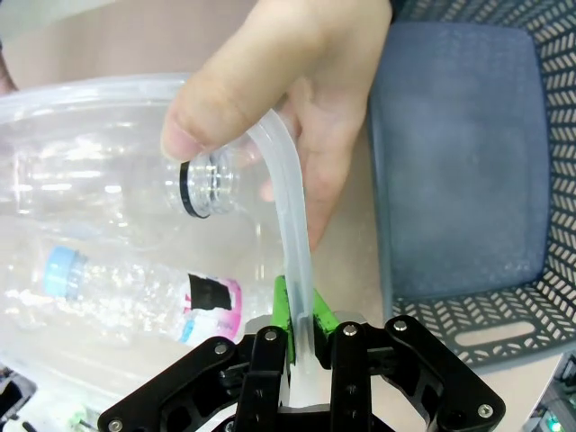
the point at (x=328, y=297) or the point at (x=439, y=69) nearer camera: point at (x=439, y=69)
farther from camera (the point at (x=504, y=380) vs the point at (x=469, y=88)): point at (x=504, y=380)
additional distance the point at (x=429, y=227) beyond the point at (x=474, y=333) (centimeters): 5.7
